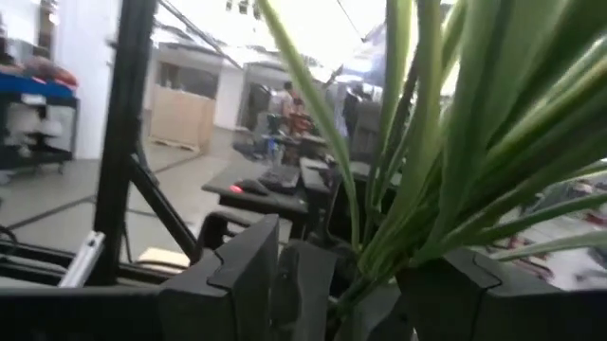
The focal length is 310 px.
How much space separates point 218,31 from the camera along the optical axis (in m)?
4.67

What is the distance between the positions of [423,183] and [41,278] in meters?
0.64

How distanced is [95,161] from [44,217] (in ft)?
5.83

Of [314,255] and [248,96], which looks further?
[248,96]

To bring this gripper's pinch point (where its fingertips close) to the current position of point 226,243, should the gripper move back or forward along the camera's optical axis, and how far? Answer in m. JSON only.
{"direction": "back", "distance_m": 0.029}

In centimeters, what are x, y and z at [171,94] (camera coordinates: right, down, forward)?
(-212.3, -123.5, 487.6)

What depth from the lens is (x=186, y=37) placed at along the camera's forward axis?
472.3 centimetres

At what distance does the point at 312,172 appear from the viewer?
123.2 centimetres

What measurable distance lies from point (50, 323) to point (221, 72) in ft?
16.73

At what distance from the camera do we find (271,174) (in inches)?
49.21

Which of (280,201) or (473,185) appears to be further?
(280,201)

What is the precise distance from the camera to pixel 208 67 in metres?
4.75

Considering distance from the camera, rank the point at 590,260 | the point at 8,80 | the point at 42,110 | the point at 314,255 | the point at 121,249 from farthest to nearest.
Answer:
1. the point at 590,260
2. the point at 42,110
3. the point at 8,80
4. the point at 121,249
5. the point at 314,255

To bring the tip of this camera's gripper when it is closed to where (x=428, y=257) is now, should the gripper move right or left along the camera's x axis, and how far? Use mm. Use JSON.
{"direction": "right", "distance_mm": 21}

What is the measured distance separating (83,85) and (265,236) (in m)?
4.23

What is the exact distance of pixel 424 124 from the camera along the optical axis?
67mm

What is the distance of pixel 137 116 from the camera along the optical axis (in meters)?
0.45

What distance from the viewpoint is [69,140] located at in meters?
3.37

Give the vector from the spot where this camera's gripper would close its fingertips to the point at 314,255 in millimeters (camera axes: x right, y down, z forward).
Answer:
(-5, 25, 51)

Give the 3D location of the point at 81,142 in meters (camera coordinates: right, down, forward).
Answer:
(-2.589, -0.339, 3.530)

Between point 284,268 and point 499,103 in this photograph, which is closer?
point 499,103

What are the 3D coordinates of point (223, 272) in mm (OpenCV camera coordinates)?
(-17, 21, 64)

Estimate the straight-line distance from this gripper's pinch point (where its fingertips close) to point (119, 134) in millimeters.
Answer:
448

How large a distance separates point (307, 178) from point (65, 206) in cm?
256.9

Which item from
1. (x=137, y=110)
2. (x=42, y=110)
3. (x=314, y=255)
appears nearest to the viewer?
(x=314, y=255)

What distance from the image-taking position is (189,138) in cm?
491.7

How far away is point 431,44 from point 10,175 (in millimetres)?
3973
